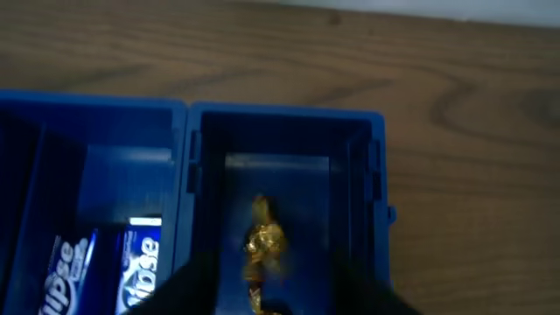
What's the z-distance of the point at (x=188, y=24) from the camera?
A) 46 centimetres
B) 24 centimetres
Answer: B)
Find the depth of the point at (x=193, y=151).
A) 14 centimetres
B) 5 centimetres
C) 8 centimetres
Answer: A)
Compute the norm of the vector from the point at (x=119, y=84) to the point at (x=215, y=136).
A) 11 centimetres
B) 21 centimetres
Answer: A)
What's the distance from my viewpoint to the point at (x=519, y=139)?
A) 25 centimetres
B) 13 centimetres
Answer: A)
As seen in the photo, which lies farther from the camera: the point at (x=331, y=94) or the point at (x=215, y=136)?
A) the point at (x=215, y=136)
B) the point at (x=331, y=94)
Answer: B)
i need the depth for the point at (x=119, y=84)
A) 11 centimetres
B) 23 centimetres
C) 46 centimetres
Answer: B)
